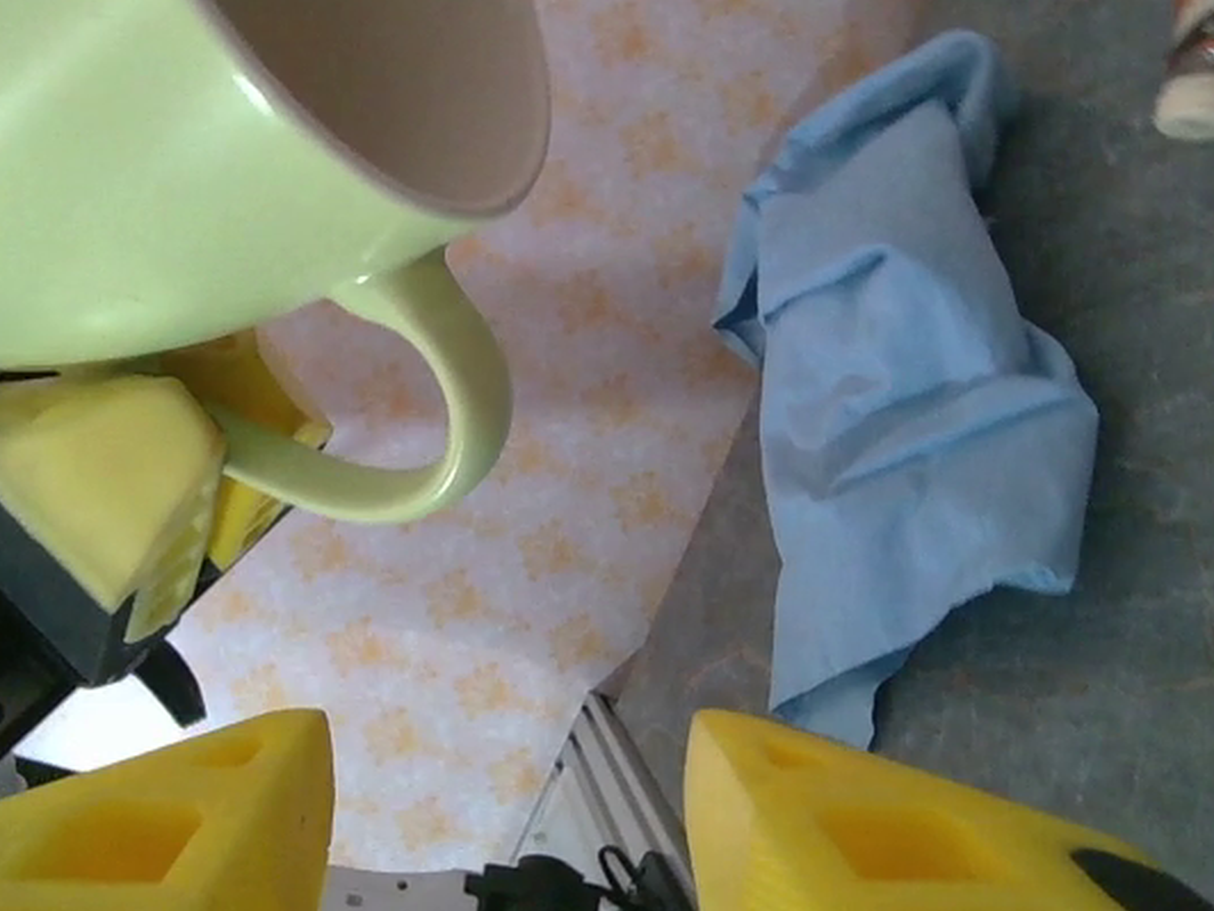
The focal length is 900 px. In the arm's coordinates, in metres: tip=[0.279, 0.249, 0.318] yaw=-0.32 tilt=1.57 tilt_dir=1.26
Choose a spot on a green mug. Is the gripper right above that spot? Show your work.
Green mug: pixel (115, 103)
Going straight down, the gripper lands: right of the picture
Offset right in the picture ≈ 0.036 m (measured parallel to the ground, though from here the point appears left of the landing spot)
Offset up in the picture ≈ 0.032 m
Picture right, in the arm's axes = (cos(yaw), sin(yaw)) = (cos(-0.32), sin(-0.32)) = (0.949, -0.315)
Picture up, in the arm's axes = (-sin(yaw), cos(yaw)) = (0.315, 0.949)
Move = offset right × picture right + offset up × picture up = 0.036 × (0.949, -0.315) + 0.032 × (0.315, 0.949) = (0.044, 0.019) m
Goal = tip + move = (0.279, 0.249) + (0.044, 0.019) = (0.323, 0.268) m
Length of the move = √(0.044² + 0.019²) = 0.048 m
Lined up (within 0.02 m)? 0.048 ≥ 0.02, so no
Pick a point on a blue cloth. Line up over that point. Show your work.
Blue cloth: pixel (911, 380)
Going straight down, the gripper lands: right of the picture
Offset right in the picture ≈ -0.012 m
Offset up in the picture ≈ 0.350 m
Picture right, in the arm's axes = (cos(yaw), sin(yaw)) = (cos(-0.32), sin(-0.32)) = (0.949, -0.315)
Picture up, in the arm's axes = (-sin(yaw), cos(yaw)) = (0.315, 0.949)
Move = offset right × picture right + offset up × picture up = -0.012 × (0.949, -0.315) + 0.350 × (0.315, 0.949) = (0.099, 0.336) m
Goal = tip + move = (0.279, 0.249) + (0.099, 0.336) = (0.378, 0.585) m
Length of the move = √(0.099² + 0.336²) = 0.350 m
Lined up already (within 0.02 m)? 0.350 ≥ 0.02, so no
